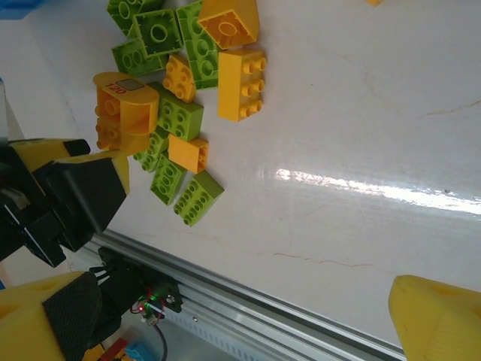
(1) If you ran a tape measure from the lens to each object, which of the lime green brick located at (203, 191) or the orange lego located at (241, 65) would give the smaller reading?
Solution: The orange lego.
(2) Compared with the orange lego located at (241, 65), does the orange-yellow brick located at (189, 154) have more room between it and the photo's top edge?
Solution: Yes.
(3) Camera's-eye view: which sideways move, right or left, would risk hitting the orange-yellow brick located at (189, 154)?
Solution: Left.
